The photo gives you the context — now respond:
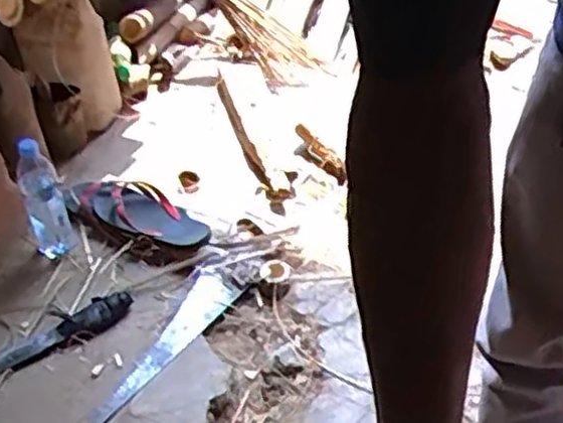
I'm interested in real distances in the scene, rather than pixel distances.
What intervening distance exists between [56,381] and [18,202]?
392 mm

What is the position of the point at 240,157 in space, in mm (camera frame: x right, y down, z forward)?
(-85, -113, 1614)

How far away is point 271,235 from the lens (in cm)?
144.3

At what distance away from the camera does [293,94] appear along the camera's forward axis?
1.80m

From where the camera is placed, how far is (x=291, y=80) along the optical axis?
72.96 inches

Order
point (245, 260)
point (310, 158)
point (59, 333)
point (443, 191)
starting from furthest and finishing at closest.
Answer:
point (310, 158)
point (245, 260)
point (59, 333)
point (443, 191)

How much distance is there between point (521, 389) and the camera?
0.73m

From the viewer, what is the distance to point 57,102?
66.24 inches

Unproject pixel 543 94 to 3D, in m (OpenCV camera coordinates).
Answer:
(0.202, -0.091, 0.597)

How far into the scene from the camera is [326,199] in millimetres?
1534

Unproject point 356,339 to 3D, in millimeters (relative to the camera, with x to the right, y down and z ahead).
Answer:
(122, 209, 1259)

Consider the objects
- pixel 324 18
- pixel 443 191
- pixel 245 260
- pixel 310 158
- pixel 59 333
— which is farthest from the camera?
pixel 324 18

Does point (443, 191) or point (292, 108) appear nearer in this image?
point (443, 191)

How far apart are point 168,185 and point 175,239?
178 mm

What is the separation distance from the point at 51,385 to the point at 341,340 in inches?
18.32

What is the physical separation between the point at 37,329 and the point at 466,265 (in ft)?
3.30

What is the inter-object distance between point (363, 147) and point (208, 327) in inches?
35.70

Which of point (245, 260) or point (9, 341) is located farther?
point (245, 260)

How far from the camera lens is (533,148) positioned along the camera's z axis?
1.994ft

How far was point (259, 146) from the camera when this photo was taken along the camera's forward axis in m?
1.61

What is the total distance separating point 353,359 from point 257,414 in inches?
6.87

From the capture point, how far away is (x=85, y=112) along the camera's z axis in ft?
5.48

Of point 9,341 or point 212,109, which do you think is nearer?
point 9,341
